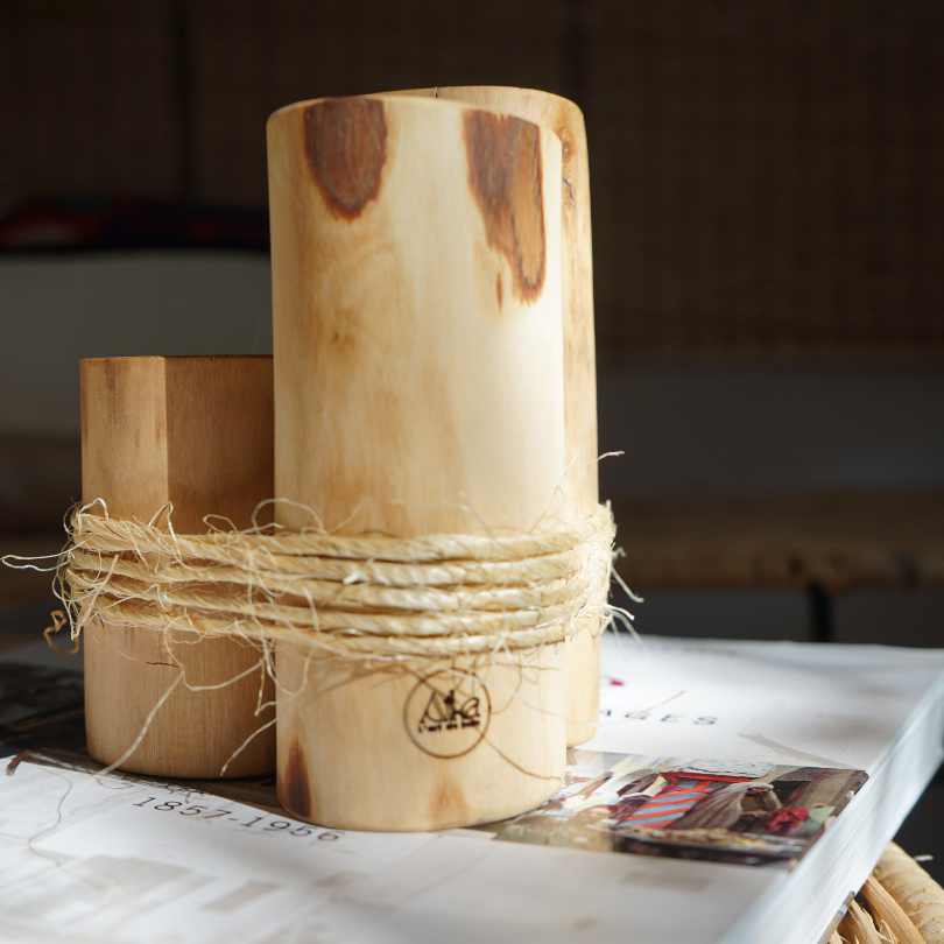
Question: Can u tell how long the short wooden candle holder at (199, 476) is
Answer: 10.5 cm

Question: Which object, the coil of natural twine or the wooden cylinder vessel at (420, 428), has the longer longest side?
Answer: the wooden cylinder vessel

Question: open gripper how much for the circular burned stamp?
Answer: 2.0 cm

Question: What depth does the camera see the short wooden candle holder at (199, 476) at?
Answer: 47.1 cm

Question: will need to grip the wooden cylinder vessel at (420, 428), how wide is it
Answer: 6.4 cm

